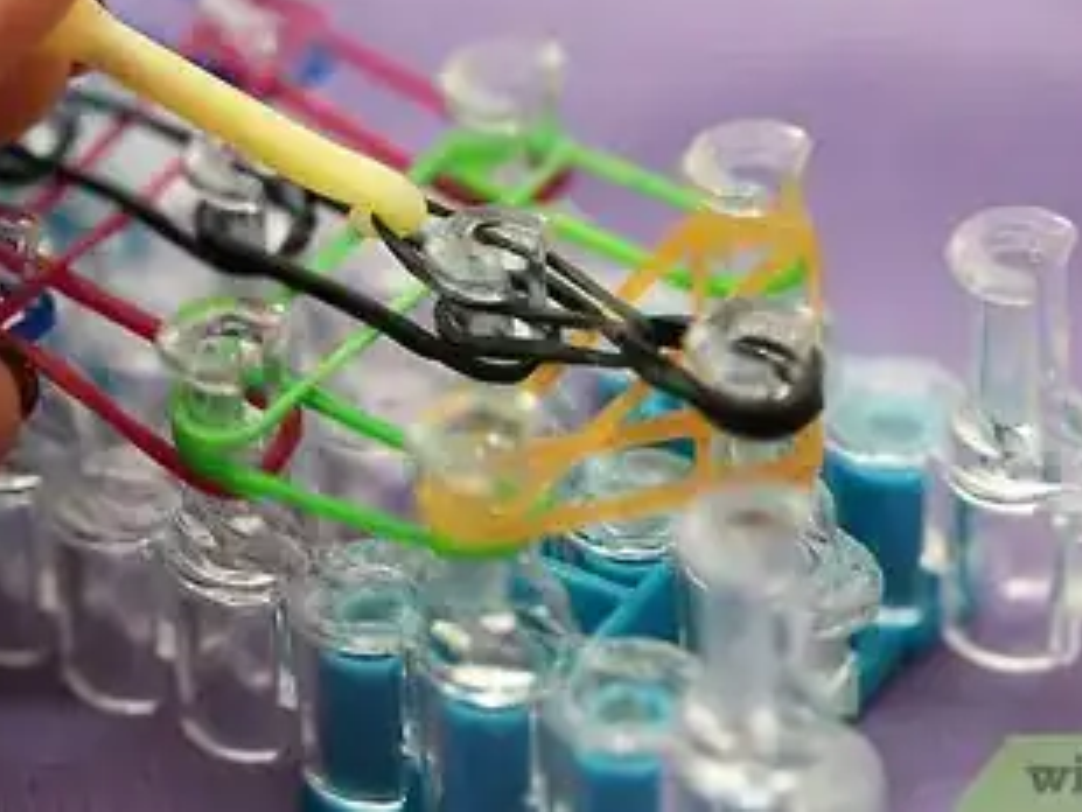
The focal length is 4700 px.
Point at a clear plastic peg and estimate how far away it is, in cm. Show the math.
Location: (1024, 456)
Edges: (1017, 208), (1031, 670)
Span in pixels = √((1031 - 1017)² + (670 - 208)²) = 462 px
True span ≈ 2.6 cm
Depth = focal length · true span / span in pixels = 4700 · 2.6 / 462 = 26.5 cm
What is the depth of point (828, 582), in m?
0.25
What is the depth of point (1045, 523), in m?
0.27
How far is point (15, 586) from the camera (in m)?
0.27
